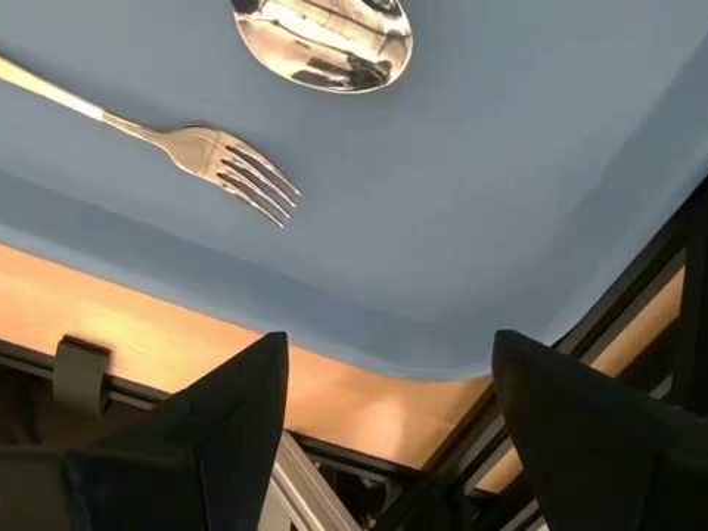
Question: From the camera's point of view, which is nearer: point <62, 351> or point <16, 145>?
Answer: point <16, 145>

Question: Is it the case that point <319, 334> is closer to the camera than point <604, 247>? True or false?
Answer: false

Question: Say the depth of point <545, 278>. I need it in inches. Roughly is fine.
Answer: about 7 inches

